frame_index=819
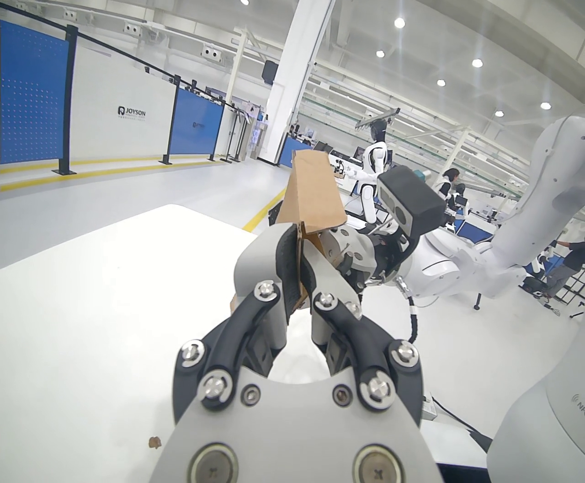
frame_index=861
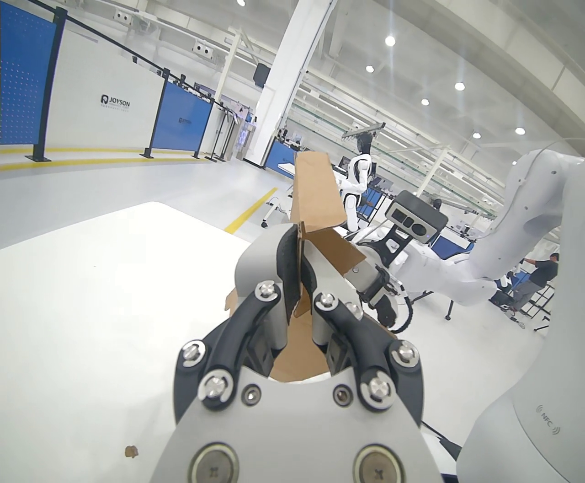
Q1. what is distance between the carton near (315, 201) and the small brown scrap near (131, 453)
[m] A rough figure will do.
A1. 0.3

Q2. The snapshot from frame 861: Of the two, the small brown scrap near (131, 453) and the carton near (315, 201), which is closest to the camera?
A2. carton

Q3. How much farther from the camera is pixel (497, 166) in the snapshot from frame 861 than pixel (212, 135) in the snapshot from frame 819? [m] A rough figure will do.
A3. 1.1

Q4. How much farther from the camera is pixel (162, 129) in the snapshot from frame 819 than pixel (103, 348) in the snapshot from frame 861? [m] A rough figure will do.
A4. 2.7

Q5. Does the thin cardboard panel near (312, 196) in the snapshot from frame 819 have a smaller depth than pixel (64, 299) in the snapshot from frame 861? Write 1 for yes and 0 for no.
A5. 1

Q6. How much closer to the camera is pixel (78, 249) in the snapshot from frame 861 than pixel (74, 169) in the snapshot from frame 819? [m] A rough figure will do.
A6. 1.6

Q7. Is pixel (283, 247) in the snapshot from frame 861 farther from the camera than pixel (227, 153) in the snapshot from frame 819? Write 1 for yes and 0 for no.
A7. 0

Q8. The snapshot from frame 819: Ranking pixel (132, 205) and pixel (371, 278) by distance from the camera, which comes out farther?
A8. pixel (132, 205)

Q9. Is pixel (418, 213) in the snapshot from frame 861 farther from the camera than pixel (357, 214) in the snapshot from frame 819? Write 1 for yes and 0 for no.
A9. 0

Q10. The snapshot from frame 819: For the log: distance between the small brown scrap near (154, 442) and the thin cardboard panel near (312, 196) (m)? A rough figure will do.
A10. 0.3

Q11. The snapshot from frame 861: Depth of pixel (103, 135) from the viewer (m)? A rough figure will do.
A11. 2.3

